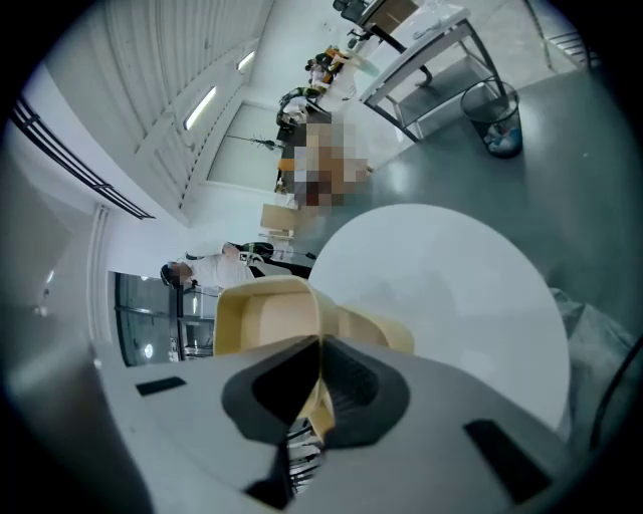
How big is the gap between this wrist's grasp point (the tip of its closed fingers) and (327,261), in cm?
23.3

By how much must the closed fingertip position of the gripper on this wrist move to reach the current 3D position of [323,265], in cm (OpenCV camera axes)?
(0.7, -3.8, 24.1)

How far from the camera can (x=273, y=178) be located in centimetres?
362.8

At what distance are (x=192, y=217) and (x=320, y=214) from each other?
2932 millimetres

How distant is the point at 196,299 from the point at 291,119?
18.914 feet

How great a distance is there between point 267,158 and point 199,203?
2150mm

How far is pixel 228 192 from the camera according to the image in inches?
121.10

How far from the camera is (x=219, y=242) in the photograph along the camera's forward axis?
3.911ft

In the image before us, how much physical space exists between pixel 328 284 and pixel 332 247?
8.1 cm

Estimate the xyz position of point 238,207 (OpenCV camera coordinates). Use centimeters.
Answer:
(-196.2, -120.8, 316.3)

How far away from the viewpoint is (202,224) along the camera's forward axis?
109.09 inches

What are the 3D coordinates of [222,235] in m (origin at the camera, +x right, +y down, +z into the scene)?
(-2.203, -0.521, 2.955)

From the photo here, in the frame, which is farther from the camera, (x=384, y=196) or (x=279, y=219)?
(x=279, y=219)

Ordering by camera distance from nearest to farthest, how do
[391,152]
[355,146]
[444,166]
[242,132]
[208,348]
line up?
[444,166]
[391,152]
[355,146]
[208,348]
[242,132]

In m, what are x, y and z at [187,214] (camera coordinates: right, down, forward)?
(-3.000, -0.994, 2.620)

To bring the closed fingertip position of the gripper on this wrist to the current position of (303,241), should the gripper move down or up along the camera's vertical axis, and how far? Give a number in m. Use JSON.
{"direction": "up", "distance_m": 0.353}

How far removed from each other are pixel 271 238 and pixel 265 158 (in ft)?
7.887

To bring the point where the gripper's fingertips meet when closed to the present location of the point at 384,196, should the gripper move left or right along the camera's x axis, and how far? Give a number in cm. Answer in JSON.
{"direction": "right", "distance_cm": 46.3}

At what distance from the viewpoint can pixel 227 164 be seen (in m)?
3.124

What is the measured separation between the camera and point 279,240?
3.224 meters

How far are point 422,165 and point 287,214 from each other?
10.656ft

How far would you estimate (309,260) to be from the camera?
2.218 meters

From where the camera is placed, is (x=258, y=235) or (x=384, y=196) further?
(x=258, y=235)

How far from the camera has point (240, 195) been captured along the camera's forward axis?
3.199 m

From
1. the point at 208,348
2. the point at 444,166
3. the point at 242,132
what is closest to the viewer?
the point at 444,166

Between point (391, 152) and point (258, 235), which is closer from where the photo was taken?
point (391, 152)

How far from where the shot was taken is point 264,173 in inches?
139.19
